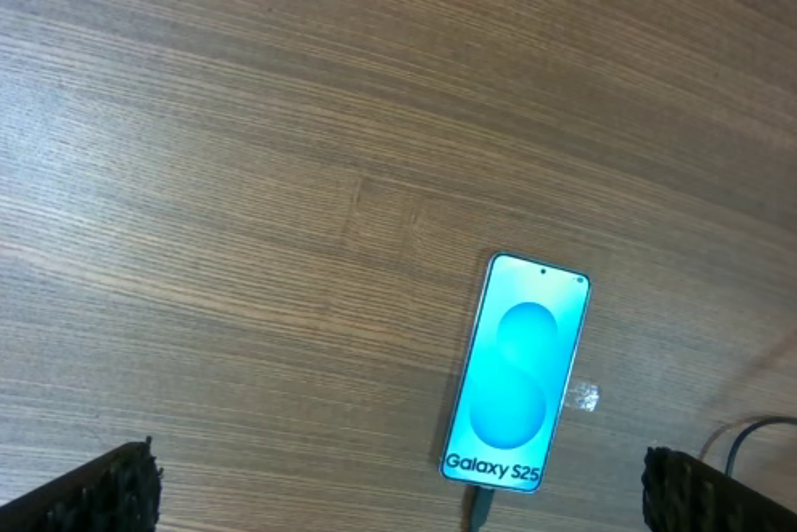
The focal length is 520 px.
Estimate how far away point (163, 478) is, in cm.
29.7
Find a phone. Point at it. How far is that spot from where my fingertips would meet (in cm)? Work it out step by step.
Where the fingertips would meet: at (405, 475), depth ~ 9.5 cm
Phone: at (532, 306), depth ~ 32.8 cm
Forward = object depth - fingertip depth = 32.8 - 9.5 = 23.3 cm
Right of the fingertips ~ 7.7 cm
Down from the fingertips ~ -2.4 cm
Total distance = sqrt(forward**2 + right**2 + down**2) = sqrt(23.3**2 + 7.7**2 + (-2.4)**2) = 24.7 cm
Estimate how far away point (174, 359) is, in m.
0.295
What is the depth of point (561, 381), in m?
0.335
